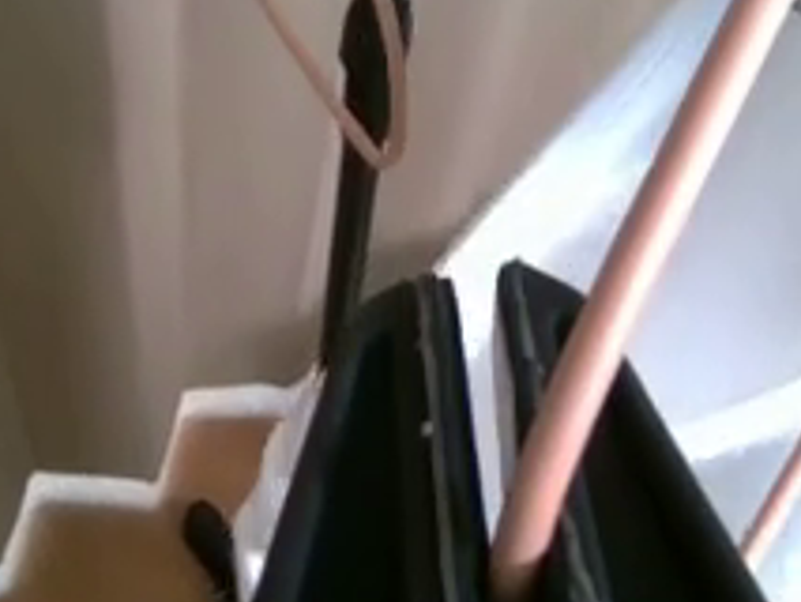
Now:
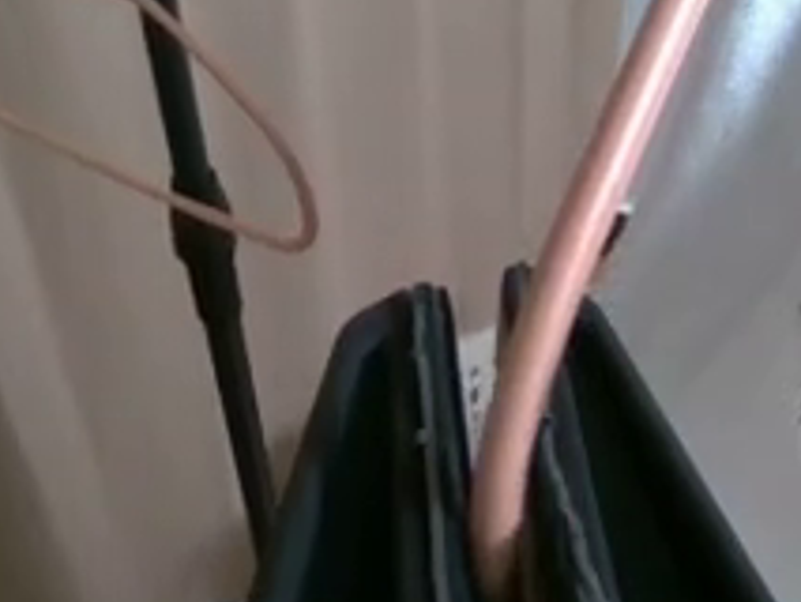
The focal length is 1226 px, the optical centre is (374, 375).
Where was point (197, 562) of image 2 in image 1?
[246, 339]
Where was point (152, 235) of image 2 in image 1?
[311, 7]
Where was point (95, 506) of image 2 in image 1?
[172, 259]
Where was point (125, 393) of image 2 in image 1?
[235, 158]
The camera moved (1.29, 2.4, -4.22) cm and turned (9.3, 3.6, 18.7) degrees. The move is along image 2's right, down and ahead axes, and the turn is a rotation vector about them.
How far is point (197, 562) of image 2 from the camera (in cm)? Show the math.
In image 1: (246, 339)
Lens distortion: small
Without the rotation = (246, 339) rotated by (-9.3, -3.6, -18.7) degrees = (195, 593)
Parallax in y = 593 - 562 = 31 px
Pixels from centre = 593 - 375 = 218 px
Depth = (focal length * move down - pixels from centre * move ahead) / parallax = (1226 * 2.4 - 218 * (-4.22)) / 31 = (2942.4 - (-919.96)) / 31 = 3862.36 / 31 = 124.6 cm
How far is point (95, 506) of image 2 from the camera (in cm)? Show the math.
In image 1: (172, 259)
Lens distortion: small
Without the rotation = (172, 259) rotated by (-9.3, -3.6, -18.7) degrees = (98, 539)
Parallax in y = 539 - 506 = 33 px
Pixels from centre = 539 - 375 = 164 px
Depth = (focal length * move down - pixels from centre * move ahead) / parallax = (1226 * 2.4 - 164 * (-4.22)) / 33 = (2942.4 - (-692.08)) / 33 = 3634.48 / 33 = 110.1 cm
